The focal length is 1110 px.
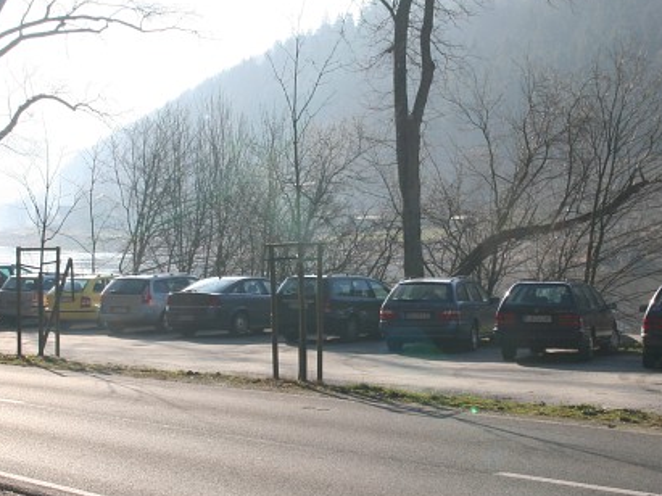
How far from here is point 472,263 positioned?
34971 mm

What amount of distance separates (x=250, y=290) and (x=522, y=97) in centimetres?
1544

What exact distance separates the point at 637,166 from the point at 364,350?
13059 mm

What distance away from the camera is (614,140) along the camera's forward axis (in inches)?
1412

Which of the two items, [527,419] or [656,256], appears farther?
[656,256]

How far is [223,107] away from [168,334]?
25911 millimetres

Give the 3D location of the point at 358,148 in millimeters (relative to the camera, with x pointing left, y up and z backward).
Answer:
(-1148, 4111, -46437)

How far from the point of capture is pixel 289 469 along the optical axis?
33.6 feet

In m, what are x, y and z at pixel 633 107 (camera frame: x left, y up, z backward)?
(-9.70, 4.51, -35.62)

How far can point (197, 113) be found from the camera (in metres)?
62.9

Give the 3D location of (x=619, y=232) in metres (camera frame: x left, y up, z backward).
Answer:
(-9.42, 0.50, -36.23)

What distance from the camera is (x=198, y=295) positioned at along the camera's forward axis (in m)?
31.3

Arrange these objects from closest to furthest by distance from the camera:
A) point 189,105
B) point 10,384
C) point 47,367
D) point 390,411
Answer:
point 390,411 < point 10,384 < point 47,367 < point 189,105

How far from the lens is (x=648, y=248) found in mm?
35916

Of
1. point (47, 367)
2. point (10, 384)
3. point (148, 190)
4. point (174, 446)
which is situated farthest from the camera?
point (148, 190)

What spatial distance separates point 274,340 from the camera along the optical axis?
18.2 metres

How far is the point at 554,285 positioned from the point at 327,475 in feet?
45.7

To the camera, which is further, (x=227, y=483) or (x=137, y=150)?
(x=137, y=150)

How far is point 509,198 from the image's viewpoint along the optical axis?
37281 millimetres

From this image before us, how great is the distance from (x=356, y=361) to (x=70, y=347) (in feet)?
27.2

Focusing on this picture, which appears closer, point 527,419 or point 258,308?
point 527,419

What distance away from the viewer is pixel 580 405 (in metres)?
14.8

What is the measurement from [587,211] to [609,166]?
65.5 inches
